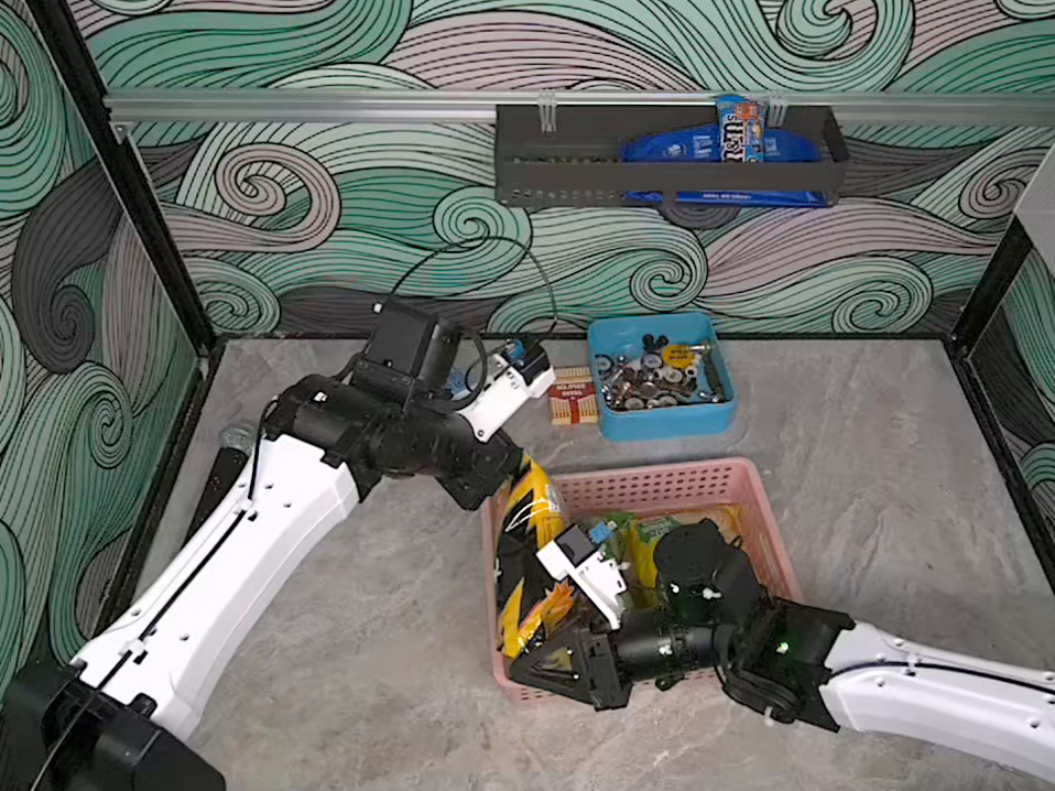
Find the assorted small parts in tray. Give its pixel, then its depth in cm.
(663, 376), 117.4 cm
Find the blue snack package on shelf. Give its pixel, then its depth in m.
(740, 134), 0.915 m
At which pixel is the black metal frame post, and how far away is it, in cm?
(144, 188), 106.2 cm
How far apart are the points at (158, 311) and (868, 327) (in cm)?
107.8
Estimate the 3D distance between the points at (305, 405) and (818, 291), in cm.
91.4
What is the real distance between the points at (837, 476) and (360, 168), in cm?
75.5
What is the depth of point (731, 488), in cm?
101.9
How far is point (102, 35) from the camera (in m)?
0.92
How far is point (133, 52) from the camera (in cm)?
93.7
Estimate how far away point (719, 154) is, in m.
0.92
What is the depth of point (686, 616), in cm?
61.6
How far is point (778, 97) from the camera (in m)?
0.96
